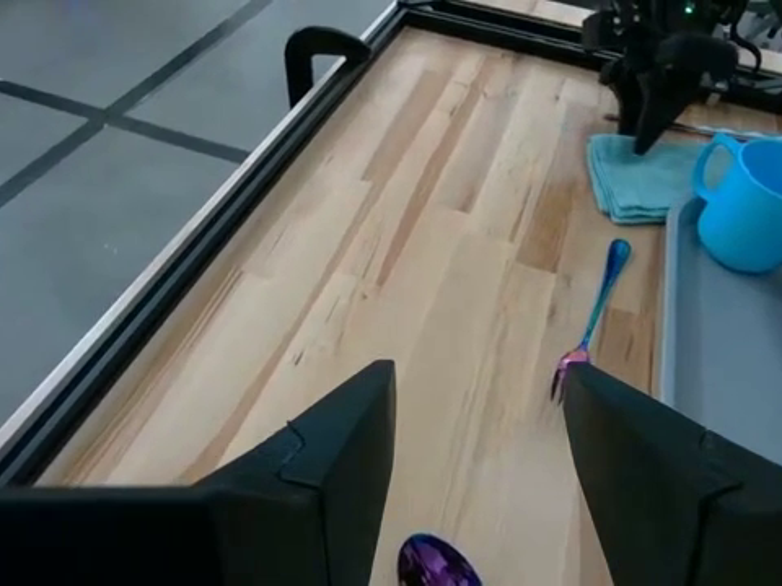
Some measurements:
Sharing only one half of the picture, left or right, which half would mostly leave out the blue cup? Left
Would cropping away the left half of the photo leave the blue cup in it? Yes
